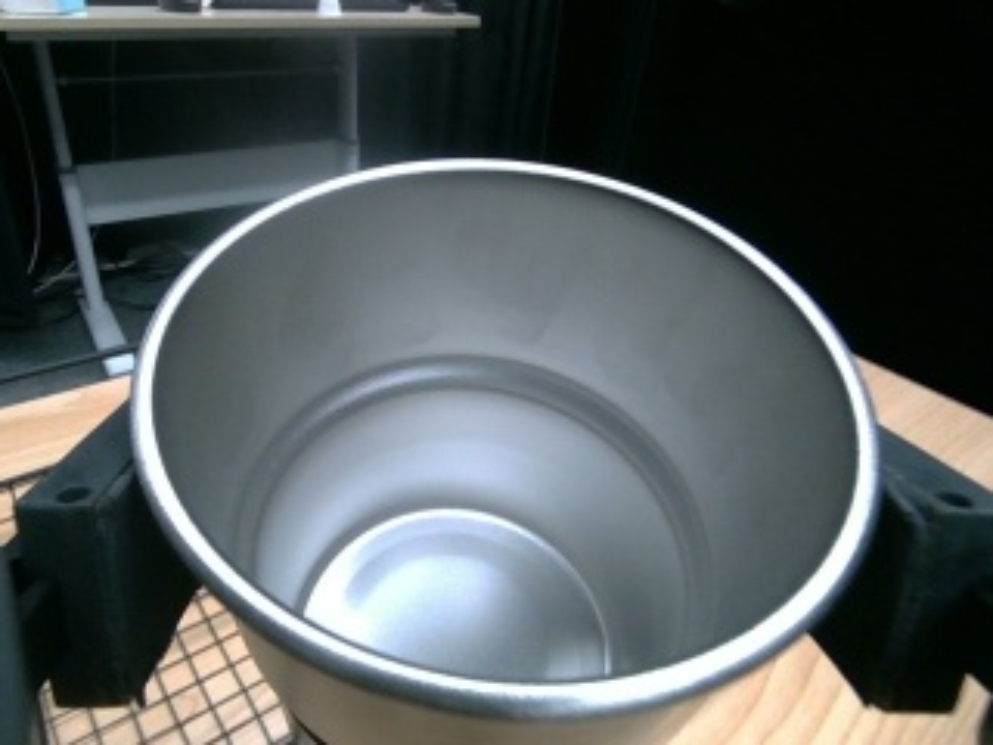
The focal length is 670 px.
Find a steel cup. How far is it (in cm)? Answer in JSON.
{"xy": [501, 451], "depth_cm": 12.2}
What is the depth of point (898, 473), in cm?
6.9
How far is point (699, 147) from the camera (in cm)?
129.3
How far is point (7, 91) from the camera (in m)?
1.618
